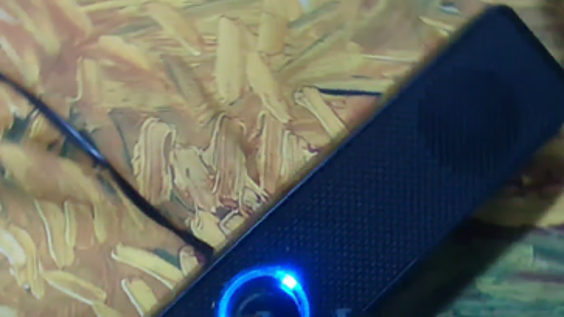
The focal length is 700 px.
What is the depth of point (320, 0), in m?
0.33
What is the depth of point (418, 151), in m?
0.28
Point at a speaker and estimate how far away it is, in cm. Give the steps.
Position in the image: (328, 247)
Edges: (295, 183), (389, 287)
Span in the image = √((389 - 295)² + (287 - 183)²) = 140 px
Physical span ≈ 5.6 cm
Distance from the camera = focal length · physical span / span in the image = 700 · 5.6 / 140 = 28.0 cm
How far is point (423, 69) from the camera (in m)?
0.28
